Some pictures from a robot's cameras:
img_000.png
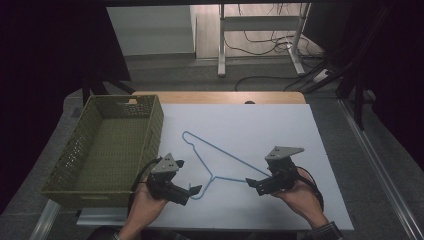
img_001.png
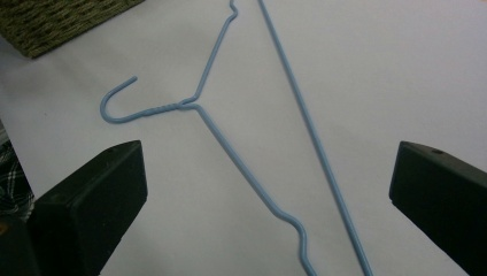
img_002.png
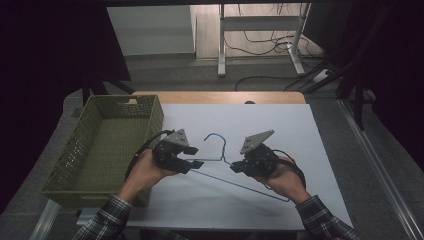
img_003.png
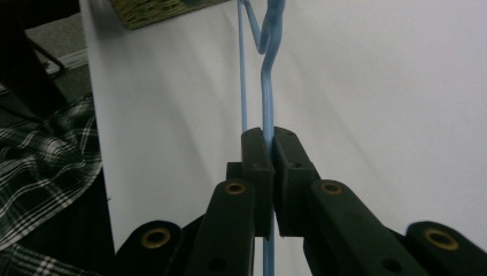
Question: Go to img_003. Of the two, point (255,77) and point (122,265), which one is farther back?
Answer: Point (255,77)

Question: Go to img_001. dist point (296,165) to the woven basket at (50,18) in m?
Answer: 0.324 m

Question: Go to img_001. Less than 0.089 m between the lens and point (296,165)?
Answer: Nope

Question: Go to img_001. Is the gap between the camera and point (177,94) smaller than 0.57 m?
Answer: Yep

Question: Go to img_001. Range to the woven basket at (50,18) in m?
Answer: 0.289 m

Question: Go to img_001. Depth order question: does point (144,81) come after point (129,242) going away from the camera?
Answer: Yep

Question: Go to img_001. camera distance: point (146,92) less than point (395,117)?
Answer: Nope

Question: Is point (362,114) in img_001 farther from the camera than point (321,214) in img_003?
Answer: Yep

